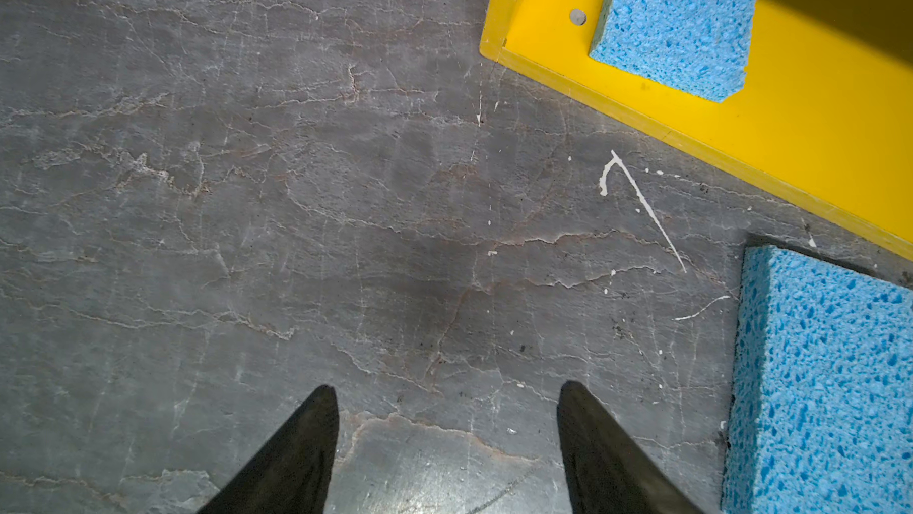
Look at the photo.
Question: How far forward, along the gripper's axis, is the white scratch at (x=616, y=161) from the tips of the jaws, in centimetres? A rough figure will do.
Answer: 12 cm forward.

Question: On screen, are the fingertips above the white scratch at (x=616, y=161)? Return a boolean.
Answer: False.

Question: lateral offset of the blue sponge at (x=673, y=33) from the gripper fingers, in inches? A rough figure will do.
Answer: 5 in right to line up with the blue sponge at (x=673, y=33).

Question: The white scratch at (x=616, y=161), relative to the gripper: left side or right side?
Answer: Pretty sure it's right.

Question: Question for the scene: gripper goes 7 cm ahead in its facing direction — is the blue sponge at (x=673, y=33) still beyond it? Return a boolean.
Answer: true

